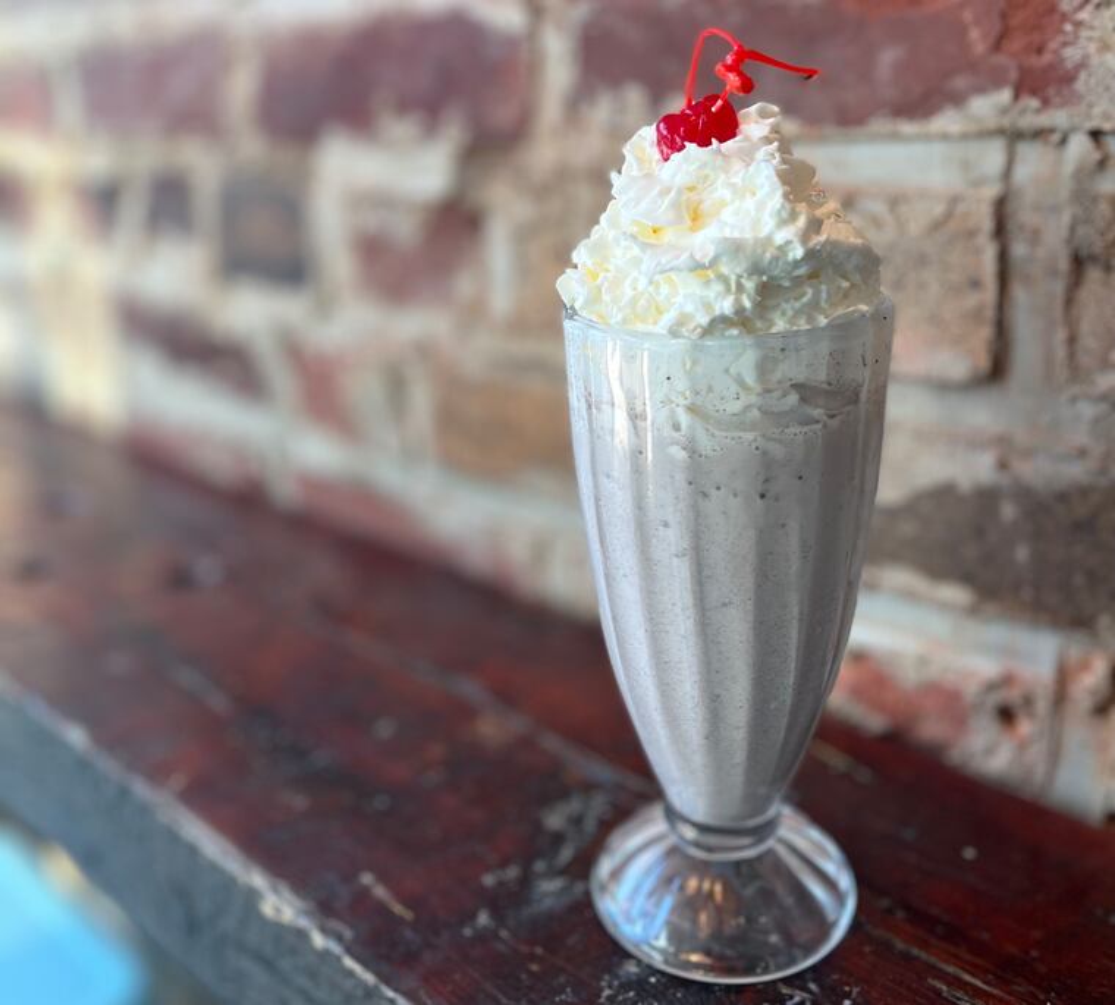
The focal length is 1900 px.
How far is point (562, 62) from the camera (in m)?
0.763
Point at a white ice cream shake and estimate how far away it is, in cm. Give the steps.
Pixel: (728, 451)
Edge pixels: (728, 826), (740, 116)
Apparent size = sqrt((740 - 728)^2 + (826 - 116)^2) = 710 px
True size: about 20.0 cm
Distance = focal length * true size / apparent size = 1900 * 20.0 / 710 = 53.5 cm
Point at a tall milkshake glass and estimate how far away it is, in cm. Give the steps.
Pixel: (724, 616)
Edge pixels: (724, 980), (729, 335)
Apparent size = sqrt((729 - 724)^2 + (980 - 335)^2) = 645 px
True size: about 18.9 cm
Distance = focal length * true size / apparent size = 1900 * 18.9 / 645 = 55.7 cm
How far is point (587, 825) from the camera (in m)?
0.655
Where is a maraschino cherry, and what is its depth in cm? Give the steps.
Pixel: (715, 104)
Edge pixels: (659, 153), (765, 53)
Apparent size = sqrt((765 - 659)^2 + (153 - 53)^2) = 146 px
True size: about 4.1 cm
Distance = focal length * true size / apparent size = 1900 * 4.1 / 146 = 53.4 cm
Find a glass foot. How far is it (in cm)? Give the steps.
Pixel: (724, 900)
Edge pixels: (591, 888), (853, 908)
Apparent size = sqrt((853 - 591)^2 + (908 - 888)^2) = 263 px
True size: about 8.3 cm
Distance = focal length * true size / apparent size = 1900 * 8.3 / 263 = 60.0 cm
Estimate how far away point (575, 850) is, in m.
0.640
